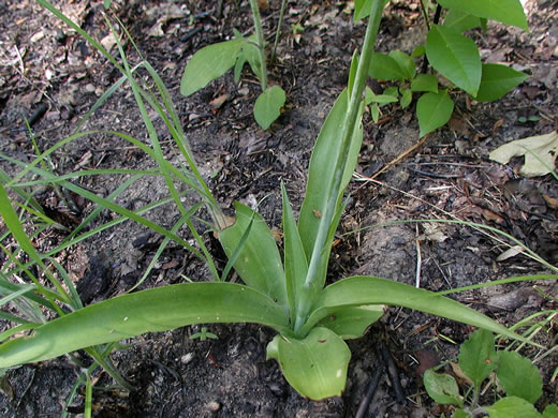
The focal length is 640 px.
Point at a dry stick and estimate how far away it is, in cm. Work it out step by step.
Location: (392, 372)
Endpoints: (382, 341), (401, 402)
Size in the image = sqrt((401 - 382)**2 + (402 - 341)**2) = 64 px
Physical size ~ 4.4 cm
Distance from the camera = focal length * physical size / size in the image = 640 * 4.4 / 64 = 44.0 cm
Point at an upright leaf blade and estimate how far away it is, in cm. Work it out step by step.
Location: (326, 169)
Endpoints: (305, 251), (346, 90)
Size in the image = sqrt((346 - 305)**2 + (251 - 90)**2) = 166 px
Physical size ~ 11.8 cm
Distance from the camera = focal length * physical size / size in the image = 640 * 11.8 / 166 = 45.5 cm
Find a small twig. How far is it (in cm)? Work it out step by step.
Location: (401, 155)
Endpoints: (370, 178), (429, 135)
Size in the image = sqrt((429 - 370)**2 + (178 - 135)**2) = 73 px
Physical size ~ 6.3 cm
Distance from the camera = focal length * physical size / size in the image = 640 * 6.3 / 73 = 55.2 cm
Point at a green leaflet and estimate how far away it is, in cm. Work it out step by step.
Location: (398, 297)
Endpoints: (323, 290), (525, 340)
Size in the image = sqrt((525 - 323)**2 + (340 - 290)**2) = 208 px
Physical size ~ 12.6 cm
Distance from the camera = focal length * physical size / size in the image = 640 * 12.6 / 208 = 38.8 cm
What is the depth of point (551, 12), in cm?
60.9
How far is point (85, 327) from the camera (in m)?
0.370
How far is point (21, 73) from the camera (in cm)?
64.7
